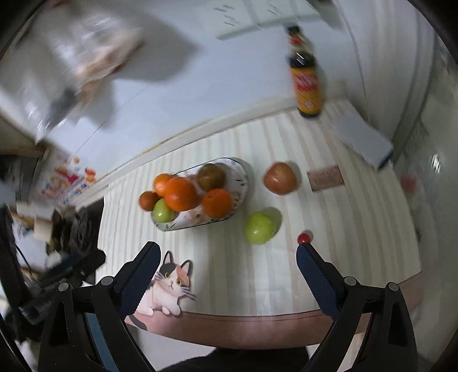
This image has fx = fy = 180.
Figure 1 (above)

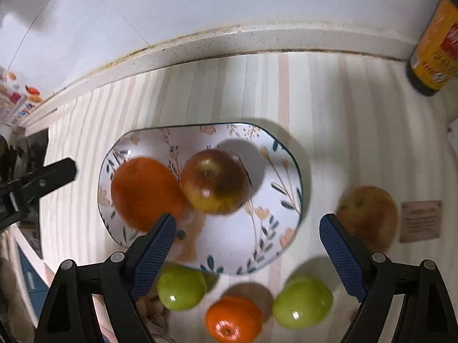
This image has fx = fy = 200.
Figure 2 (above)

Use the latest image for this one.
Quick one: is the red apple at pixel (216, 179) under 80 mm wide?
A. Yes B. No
A

